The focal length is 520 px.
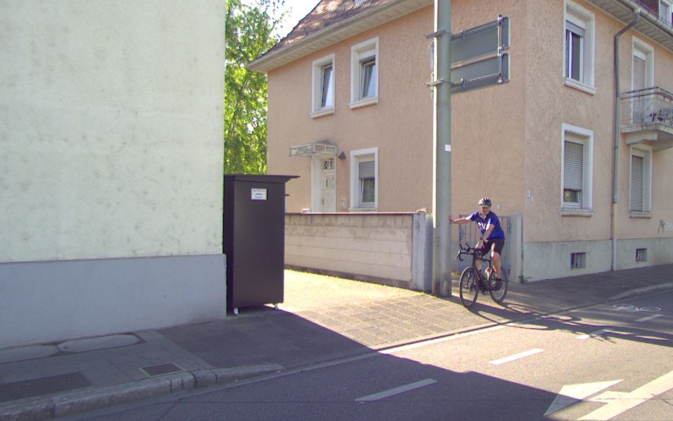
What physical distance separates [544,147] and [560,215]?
1.76 metres

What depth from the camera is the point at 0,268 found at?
5626 mm

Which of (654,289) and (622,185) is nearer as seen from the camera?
(654,289)

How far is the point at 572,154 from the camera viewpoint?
1367 centimetres

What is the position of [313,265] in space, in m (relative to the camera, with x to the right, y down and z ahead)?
(-0.56, 1.31, 12.72)

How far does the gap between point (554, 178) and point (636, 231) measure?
16.9 feet

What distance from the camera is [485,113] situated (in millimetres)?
12893

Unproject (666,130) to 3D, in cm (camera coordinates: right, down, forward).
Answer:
(1001, -233, 1546)

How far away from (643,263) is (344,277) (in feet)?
34.8

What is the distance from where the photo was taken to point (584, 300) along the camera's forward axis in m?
9.88

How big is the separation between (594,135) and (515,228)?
437cm

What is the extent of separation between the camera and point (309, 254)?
12.9 metres

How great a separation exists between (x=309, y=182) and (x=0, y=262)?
44.6 ft

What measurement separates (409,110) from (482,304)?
744cm

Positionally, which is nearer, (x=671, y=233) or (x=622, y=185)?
(x=622, y=185)

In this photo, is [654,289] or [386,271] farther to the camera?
[654,289]

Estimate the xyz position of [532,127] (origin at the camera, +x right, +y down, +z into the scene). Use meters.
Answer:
(4.65, -1.88, 12.17)

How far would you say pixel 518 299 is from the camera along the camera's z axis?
31.0 feet

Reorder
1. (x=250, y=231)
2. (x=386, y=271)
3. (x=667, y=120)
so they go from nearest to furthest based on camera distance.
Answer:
1. (x=250, y=231)
2. (x=386, y=271)
3. (x=667, y=120)

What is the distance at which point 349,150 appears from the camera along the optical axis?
55.9 ft

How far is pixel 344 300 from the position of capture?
855cm

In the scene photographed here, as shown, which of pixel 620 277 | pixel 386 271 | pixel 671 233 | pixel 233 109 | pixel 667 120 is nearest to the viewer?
pixel 386 271

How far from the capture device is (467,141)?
43.7 feet
